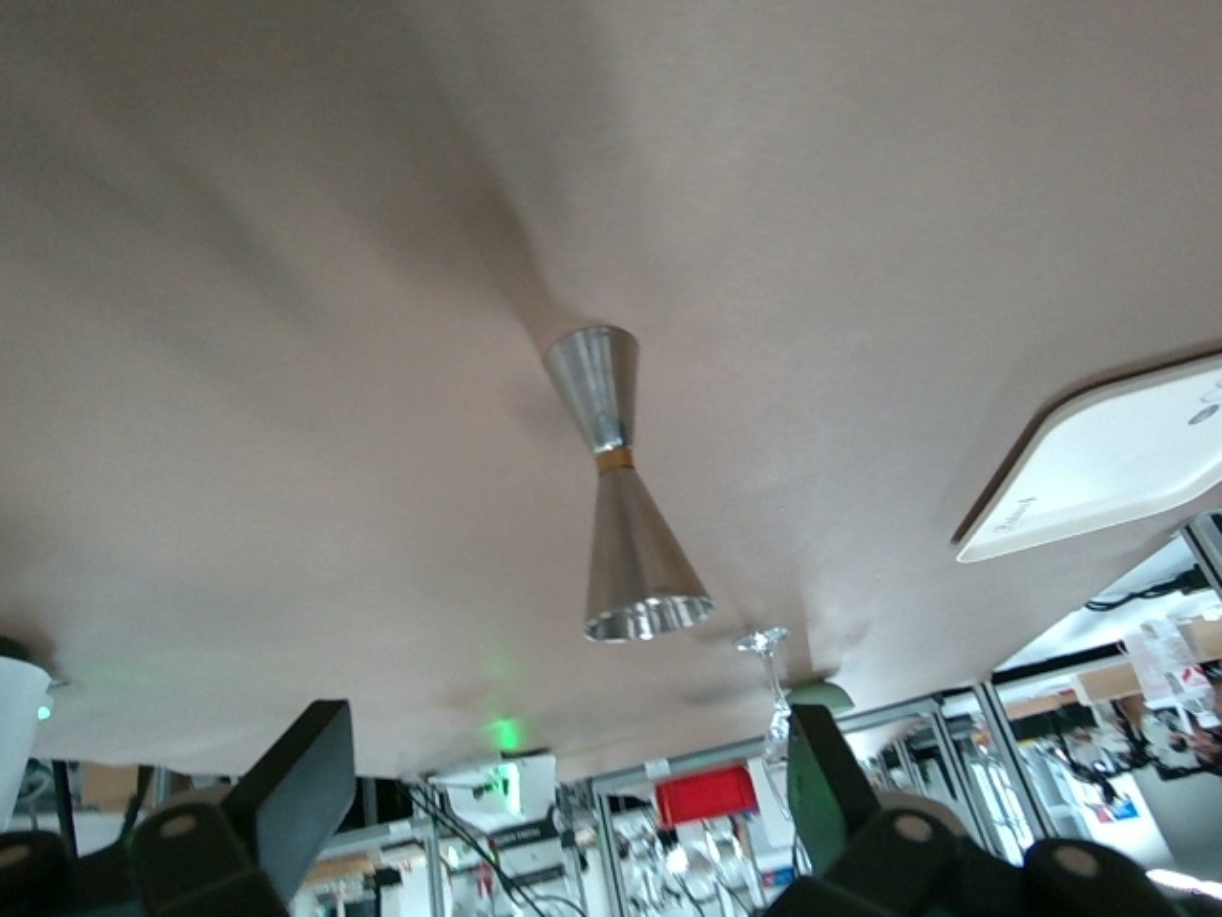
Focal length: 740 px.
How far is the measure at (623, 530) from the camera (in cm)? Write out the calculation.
Physical size ~ 12.2 cm
Endpoints: (566, 337), (655, 637)
Size in the image = sqrt((655 - 566)**2 + (637 - 337)**2) = 313 px
Depth = focal length * physical size / size in the image = 740 * 12.2 / 313 = 28.8 cm
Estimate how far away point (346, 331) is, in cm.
26.6
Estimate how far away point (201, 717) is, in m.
0.67
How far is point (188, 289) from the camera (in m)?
0.23
